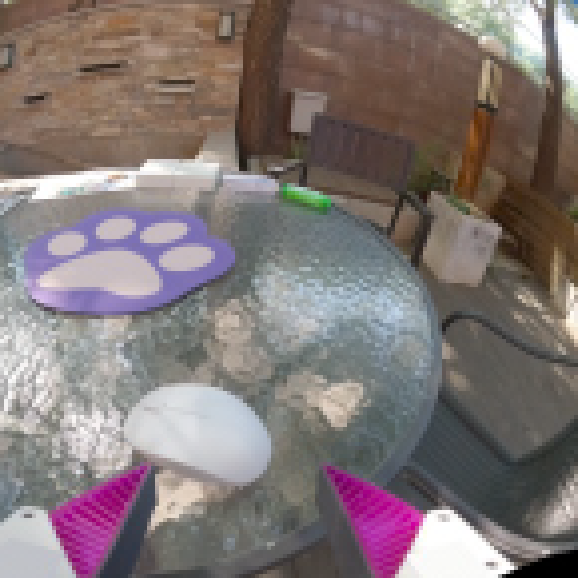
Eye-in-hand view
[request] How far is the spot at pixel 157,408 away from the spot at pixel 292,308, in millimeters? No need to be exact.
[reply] Approximately 193 millimetres.
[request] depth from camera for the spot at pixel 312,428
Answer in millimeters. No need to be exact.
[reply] It's 244 millimetres away.
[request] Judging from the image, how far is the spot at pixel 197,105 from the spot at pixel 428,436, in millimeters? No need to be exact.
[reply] Straight line: 3182 millimetres.
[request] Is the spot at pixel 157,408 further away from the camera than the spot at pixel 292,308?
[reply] No
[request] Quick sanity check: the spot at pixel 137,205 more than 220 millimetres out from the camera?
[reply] Yes
